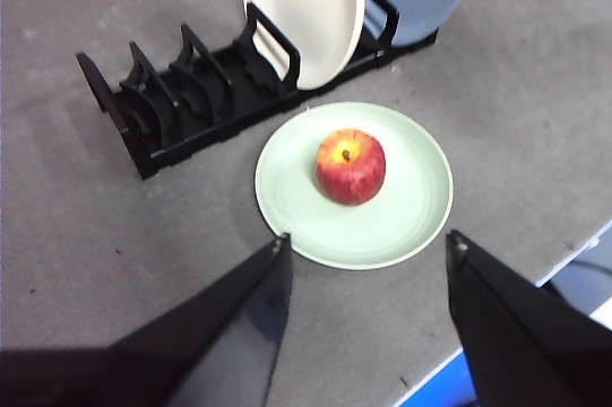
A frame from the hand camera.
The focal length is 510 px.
narrower than 0.05 meters, the apple at (348, 165)? True or false?
False.
Along the viewing direction, how far away is the apple at (348, 165)?
0.481 meters.
What depth would a depth sensor at the camera report for the plate at (407, 214)?
0.523 meters.
